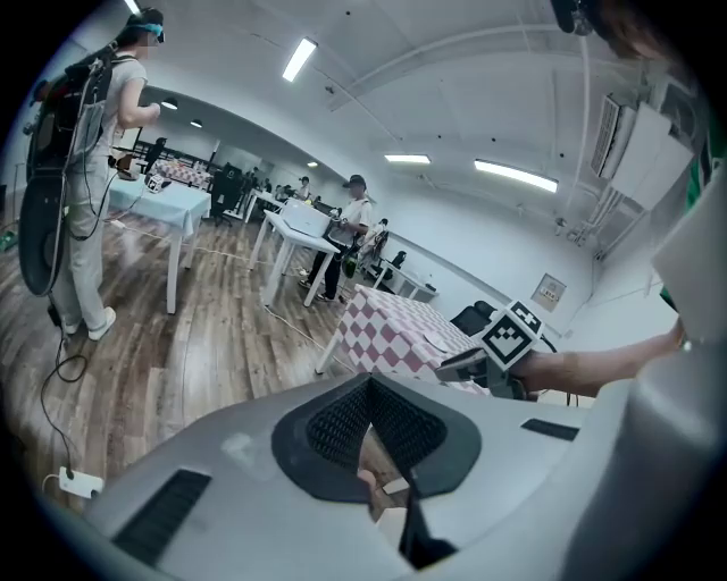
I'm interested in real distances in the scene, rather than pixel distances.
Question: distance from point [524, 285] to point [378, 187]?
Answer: 442.0 cm

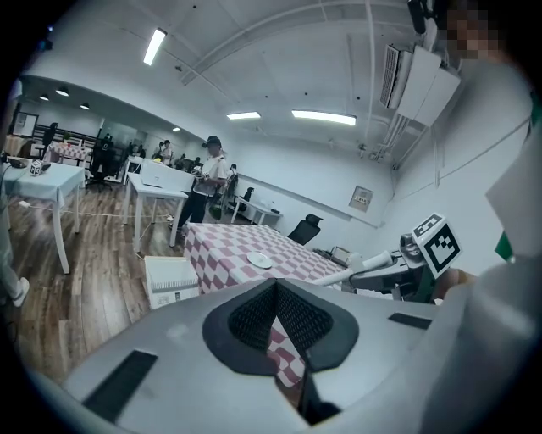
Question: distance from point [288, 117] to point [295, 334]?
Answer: 384.6 cm

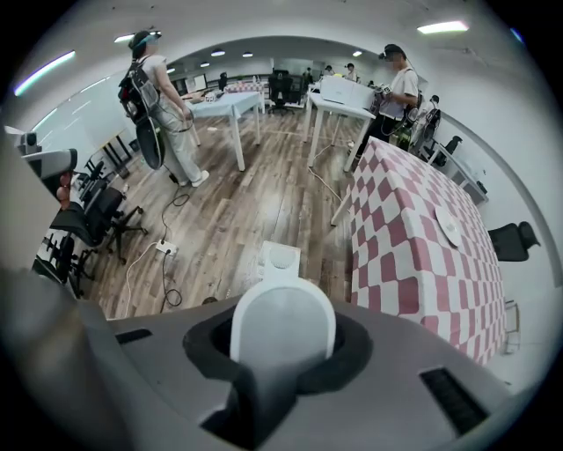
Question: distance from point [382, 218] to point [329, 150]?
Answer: 189.9 cm

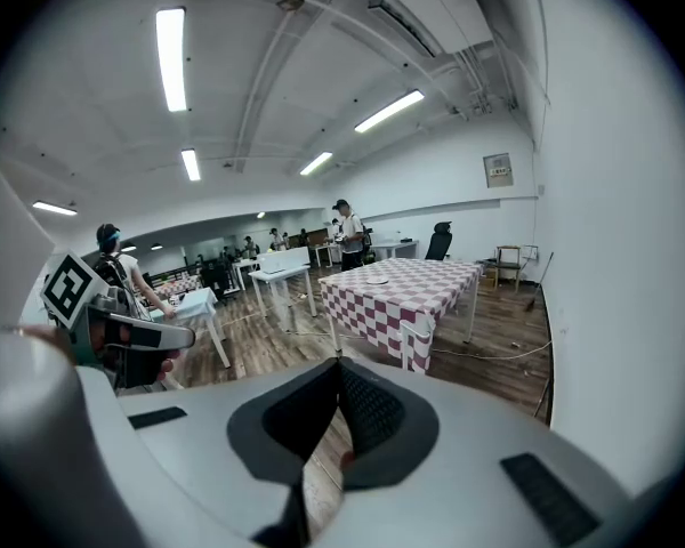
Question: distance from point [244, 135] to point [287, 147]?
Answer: 114.6 cm

